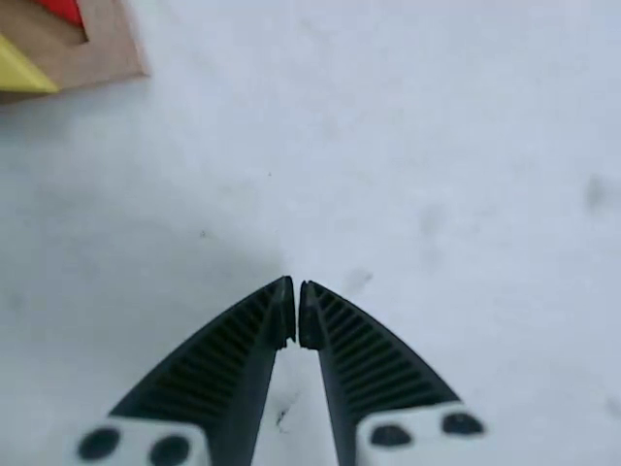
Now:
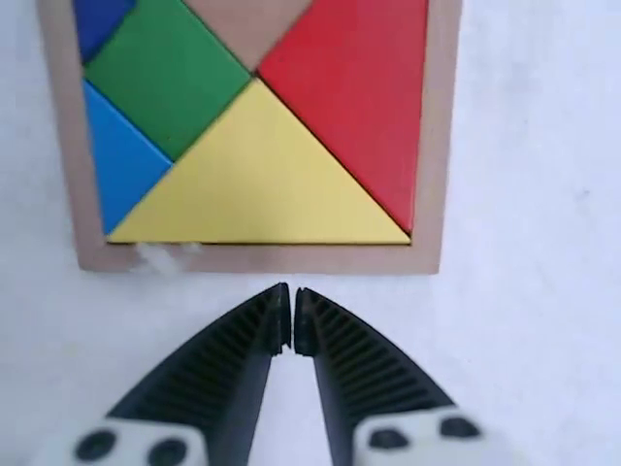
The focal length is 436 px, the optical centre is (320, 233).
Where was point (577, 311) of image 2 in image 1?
[380, 109]
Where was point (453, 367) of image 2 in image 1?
[258, 225]
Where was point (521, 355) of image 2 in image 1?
[334, 187]
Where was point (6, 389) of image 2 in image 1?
out of view
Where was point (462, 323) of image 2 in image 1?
[244, 164]
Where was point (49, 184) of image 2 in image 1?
out of view
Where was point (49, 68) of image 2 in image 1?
out of view
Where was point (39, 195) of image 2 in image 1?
out of view
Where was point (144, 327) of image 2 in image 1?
out of view
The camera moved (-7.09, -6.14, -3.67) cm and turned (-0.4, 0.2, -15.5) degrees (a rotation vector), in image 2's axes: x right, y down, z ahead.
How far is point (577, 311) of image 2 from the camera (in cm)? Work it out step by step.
Match in image 1: (380, 109)
Lens distortion: small
Without the rotation = (380, 109) rotated by (0.4, -0.2, 15.5) degrees = (410, 126)
Disparity in y = 126 - 311 = -185 px
Pixels from centre = 126 - 233 = -107 px
Depth = (focal length · move down - pixels from centre · move ahead) / disparity = (436 · (-6.14) - (-107) · (-3.67)) / (-185) = (-2677.04 - 392.69) / (-185) = -3069.73 / (-185) = 16.6 cm
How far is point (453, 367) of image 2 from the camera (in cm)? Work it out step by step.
Match in image 1: (258, 225)
Lens distortion: small
Without the rotation = (258, 225) rotated by (0.4, -0.2, 15.5) degrees = (261, 205)
Disparity in x = 261 - 453 = -192 px
Pixels from centre = 261 - 320 = -59 px
Depth = (focal length · move right - pixels from centre · move ahead) / disparity = (436 · (-7.09) - (-59) · (-3.67)) / (-192) = (-3091.24 - 216.53) / (-192) = -3307.77 / (-192) = 17.2 cm
